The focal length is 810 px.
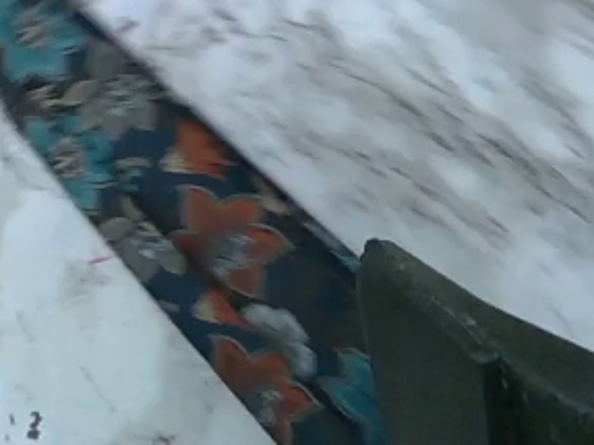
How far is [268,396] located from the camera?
24.2 centimetres

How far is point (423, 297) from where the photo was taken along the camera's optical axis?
114 mm

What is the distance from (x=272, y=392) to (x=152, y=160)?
77mm

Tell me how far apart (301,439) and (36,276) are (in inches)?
4.07

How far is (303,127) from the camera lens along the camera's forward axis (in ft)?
0.81

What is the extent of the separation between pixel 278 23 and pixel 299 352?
0.10 metres

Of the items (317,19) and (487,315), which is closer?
(487,315)

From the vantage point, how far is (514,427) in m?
0.08

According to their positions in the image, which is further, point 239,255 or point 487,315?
point 239,255

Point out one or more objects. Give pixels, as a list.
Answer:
- tie [220, 234]

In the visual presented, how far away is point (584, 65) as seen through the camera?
0.23 metres

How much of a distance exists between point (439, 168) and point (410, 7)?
48 millimetres

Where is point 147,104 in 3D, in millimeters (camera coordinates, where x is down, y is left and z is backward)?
(-37, 46, -247)

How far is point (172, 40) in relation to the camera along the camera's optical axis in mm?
257

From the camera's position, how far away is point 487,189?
9.23 inches

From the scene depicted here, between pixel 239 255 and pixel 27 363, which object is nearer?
pixel 239 255

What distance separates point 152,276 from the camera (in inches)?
9.86

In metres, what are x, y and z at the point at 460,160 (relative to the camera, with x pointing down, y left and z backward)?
(-0.018, -0.045, -0.236)
